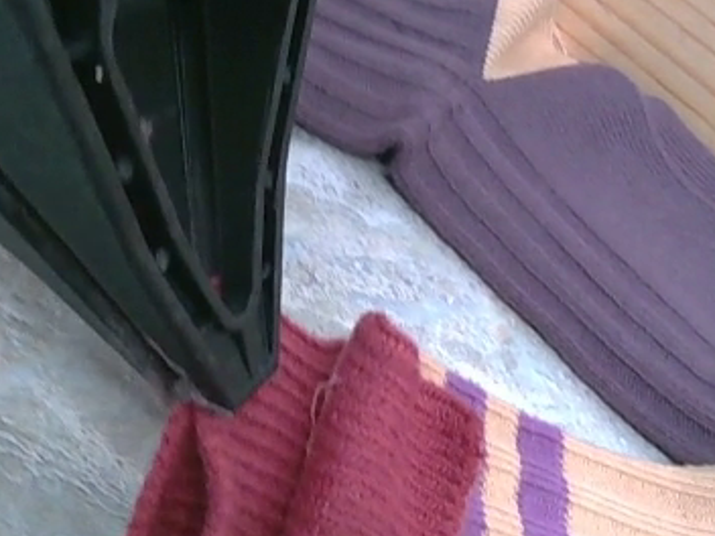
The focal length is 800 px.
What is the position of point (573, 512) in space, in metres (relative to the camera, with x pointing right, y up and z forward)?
(0.047, -0.053, 0.173)

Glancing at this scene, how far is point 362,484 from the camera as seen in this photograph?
0.424ft

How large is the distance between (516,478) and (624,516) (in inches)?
1.15

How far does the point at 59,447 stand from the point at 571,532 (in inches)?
4.24

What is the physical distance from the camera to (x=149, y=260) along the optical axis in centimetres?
9.3

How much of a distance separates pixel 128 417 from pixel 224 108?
68 mm

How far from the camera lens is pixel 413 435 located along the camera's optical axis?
140 millimetres

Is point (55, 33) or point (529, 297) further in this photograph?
point (529, 297)

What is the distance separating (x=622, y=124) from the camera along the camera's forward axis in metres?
0.246

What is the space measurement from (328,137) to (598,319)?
3.35 inches

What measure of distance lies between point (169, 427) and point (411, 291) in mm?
93

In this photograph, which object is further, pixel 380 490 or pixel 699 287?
pixel 699 287

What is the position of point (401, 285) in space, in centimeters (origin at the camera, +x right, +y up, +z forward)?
(1.1, -0.5, 20.1)

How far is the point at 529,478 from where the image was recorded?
0.559ft

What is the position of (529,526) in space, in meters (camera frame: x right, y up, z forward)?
(0.036, -0.054, 0.165)

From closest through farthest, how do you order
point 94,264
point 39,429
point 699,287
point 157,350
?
point 94,264 < point 157,350 < point 39,429 < point 699,287

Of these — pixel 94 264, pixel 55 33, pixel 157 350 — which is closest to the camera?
pixel 55 33

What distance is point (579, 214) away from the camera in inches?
8.99

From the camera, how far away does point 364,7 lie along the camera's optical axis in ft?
0.796

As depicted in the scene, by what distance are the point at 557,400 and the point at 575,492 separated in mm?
29

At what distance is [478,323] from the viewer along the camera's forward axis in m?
0.204

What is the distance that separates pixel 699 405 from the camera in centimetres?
20.2

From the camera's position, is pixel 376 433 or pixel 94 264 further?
pixel 376 433
